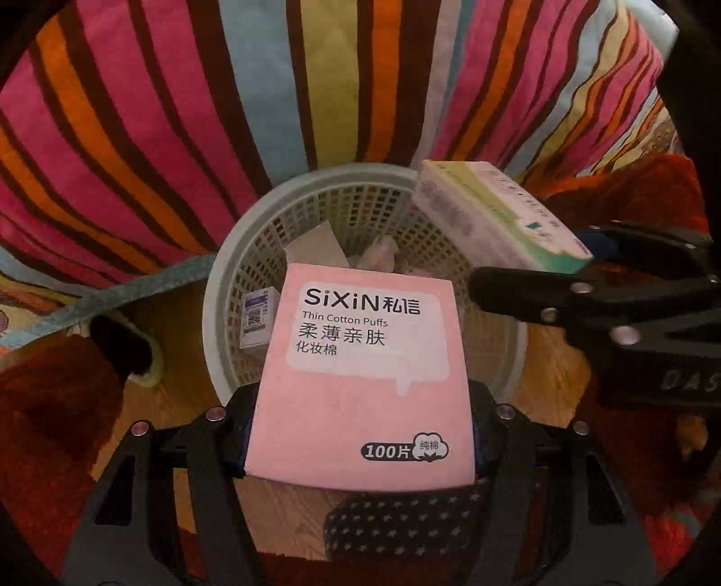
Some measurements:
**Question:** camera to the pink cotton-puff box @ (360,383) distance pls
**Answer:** About 70 mm

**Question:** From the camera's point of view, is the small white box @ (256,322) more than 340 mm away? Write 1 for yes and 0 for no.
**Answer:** 0

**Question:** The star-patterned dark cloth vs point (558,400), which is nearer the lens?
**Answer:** The star-patterned dark cloth

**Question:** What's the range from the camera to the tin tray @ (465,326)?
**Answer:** Not in the image

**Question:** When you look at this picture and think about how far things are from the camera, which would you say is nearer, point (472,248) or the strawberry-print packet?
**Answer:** Not in frame

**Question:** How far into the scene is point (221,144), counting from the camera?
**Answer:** About 133 mm

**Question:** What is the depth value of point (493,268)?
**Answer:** About 93 mm

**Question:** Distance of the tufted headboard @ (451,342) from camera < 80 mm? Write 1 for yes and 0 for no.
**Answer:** Tufted headboard not visible

